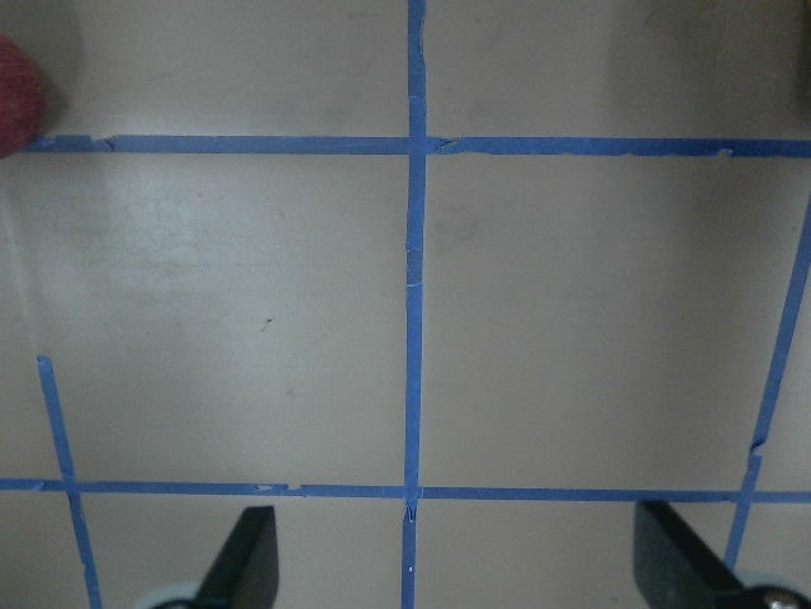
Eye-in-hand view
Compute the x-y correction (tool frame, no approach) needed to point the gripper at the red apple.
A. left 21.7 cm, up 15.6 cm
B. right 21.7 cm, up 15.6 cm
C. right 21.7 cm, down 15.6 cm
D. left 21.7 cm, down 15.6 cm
A. left 21.7 cm, up 15.6 cm

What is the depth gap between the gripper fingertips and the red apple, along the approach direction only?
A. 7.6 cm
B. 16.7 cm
B. 16.7 cm

